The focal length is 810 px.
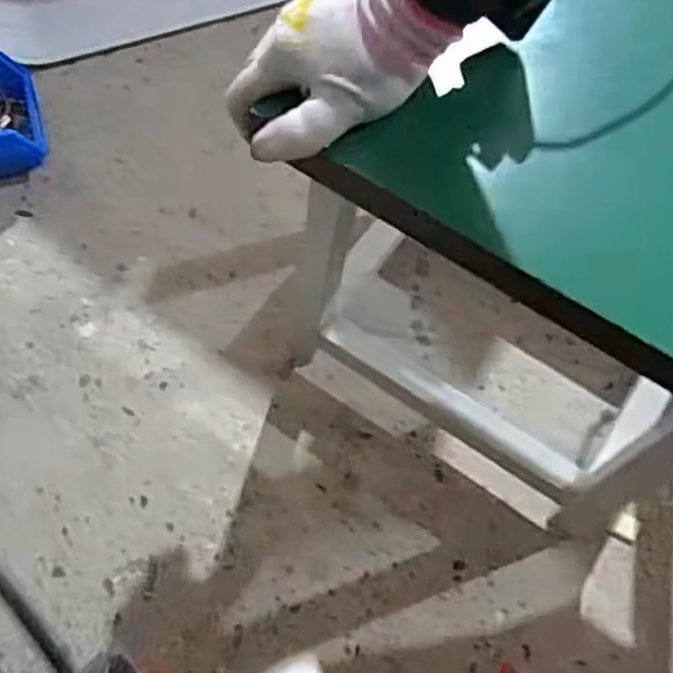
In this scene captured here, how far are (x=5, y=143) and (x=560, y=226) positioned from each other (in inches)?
20.17

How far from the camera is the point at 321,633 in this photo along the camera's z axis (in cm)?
61.1

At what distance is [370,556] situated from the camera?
2.114ft

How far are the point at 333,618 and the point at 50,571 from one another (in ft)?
0.725

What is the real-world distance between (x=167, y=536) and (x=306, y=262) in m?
0.282

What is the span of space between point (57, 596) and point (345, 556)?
0.734ft

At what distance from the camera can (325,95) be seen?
16.73 inches

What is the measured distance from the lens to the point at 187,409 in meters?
0.681

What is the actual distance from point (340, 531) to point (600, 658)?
0.213 m

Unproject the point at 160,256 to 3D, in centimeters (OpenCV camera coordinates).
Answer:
(-16.4, -7.4, 74.1)

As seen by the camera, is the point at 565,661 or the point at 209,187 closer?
the point at 565,661

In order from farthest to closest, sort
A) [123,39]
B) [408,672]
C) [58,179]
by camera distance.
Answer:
[123,39] > [58,179] > [408,672]

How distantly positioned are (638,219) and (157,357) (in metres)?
0.404

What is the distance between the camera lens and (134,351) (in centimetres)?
70.0

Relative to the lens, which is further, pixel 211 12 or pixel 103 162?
pixel 211 12

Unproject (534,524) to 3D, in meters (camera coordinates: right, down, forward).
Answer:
(0.157, 0.151, 0.671)

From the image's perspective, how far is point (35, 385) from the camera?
2.212ft

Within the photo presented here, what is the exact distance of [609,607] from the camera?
65.1cm

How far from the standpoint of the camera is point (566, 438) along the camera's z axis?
0.716 meters

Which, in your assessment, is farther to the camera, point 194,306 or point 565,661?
point 194,306

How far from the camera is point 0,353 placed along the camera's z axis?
68.1 cm

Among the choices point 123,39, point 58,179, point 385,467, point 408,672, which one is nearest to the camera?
point 408,672

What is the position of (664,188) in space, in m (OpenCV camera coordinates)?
(0.184, -0.084, 0.481)
